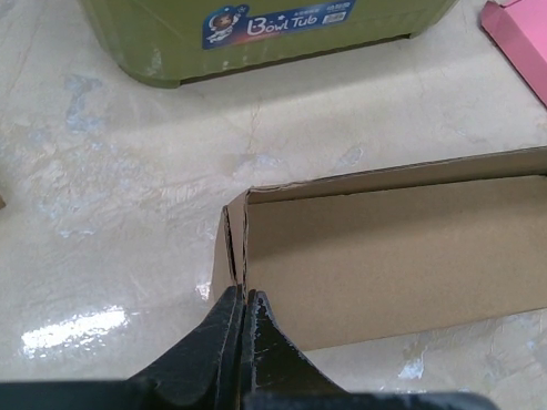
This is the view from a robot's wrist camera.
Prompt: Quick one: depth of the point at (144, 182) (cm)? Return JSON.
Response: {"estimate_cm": 35.6}

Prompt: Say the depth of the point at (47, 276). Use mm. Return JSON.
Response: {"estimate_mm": 321}

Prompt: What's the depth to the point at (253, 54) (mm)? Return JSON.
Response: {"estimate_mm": 361}

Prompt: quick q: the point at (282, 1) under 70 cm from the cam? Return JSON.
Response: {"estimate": true}

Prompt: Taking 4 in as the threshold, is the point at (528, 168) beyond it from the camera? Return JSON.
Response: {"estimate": true}

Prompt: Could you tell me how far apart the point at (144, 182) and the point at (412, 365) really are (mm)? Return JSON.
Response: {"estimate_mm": 264}

